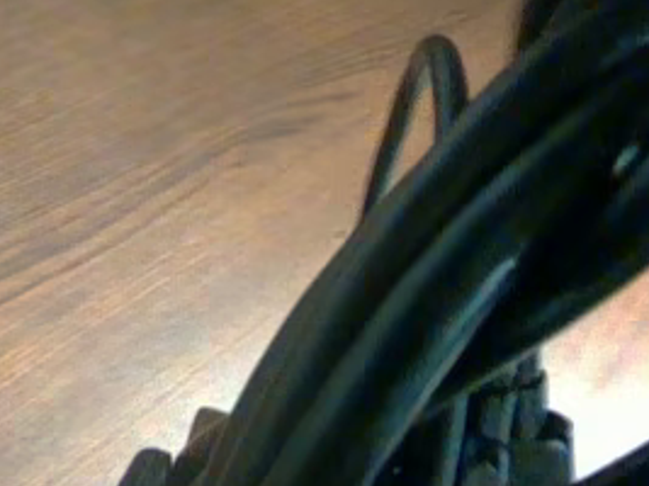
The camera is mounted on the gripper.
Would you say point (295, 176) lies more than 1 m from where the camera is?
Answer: no
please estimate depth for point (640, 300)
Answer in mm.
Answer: about 587 mm
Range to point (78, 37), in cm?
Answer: about 39.4 cm
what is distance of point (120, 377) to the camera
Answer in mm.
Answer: about 349 mm
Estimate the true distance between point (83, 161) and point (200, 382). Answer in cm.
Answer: about 12.1 cm
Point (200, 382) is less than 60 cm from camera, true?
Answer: yes
